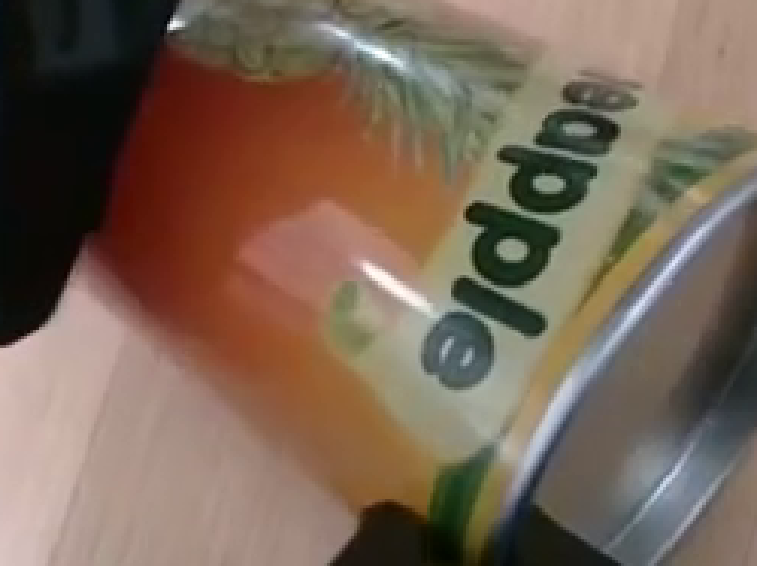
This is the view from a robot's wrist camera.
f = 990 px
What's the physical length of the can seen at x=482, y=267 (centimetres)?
~9.4 cm
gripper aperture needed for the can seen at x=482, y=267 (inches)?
~2.2 in
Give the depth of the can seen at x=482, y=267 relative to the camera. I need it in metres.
~0.099 m
